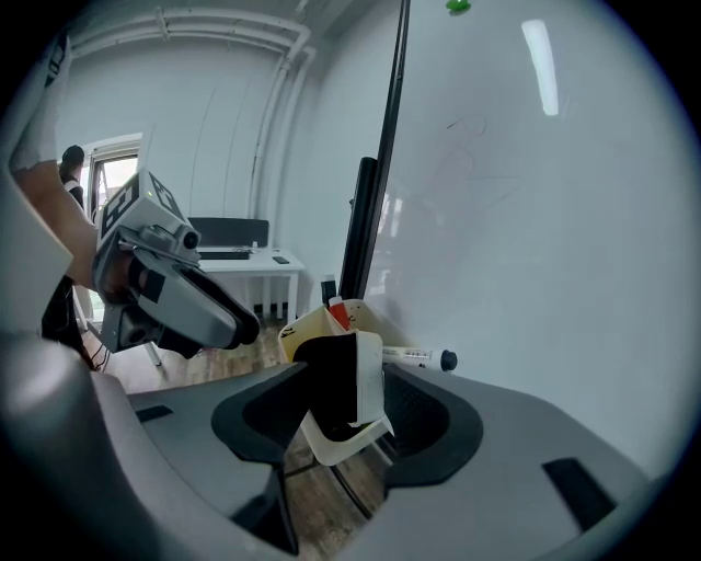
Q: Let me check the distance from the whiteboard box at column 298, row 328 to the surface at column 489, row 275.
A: Straight line: 16.7 cm.
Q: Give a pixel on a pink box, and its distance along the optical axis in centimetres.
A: There isn't a pink box in this view.
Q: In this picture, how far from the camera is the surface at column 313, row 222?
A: Roughly 114.2 cm.
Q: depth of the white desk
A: It's 98.8 cm away.
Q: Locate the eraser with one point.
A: column 354, row 373
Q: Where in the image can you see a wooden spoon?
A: I don't see a wooden spoon.
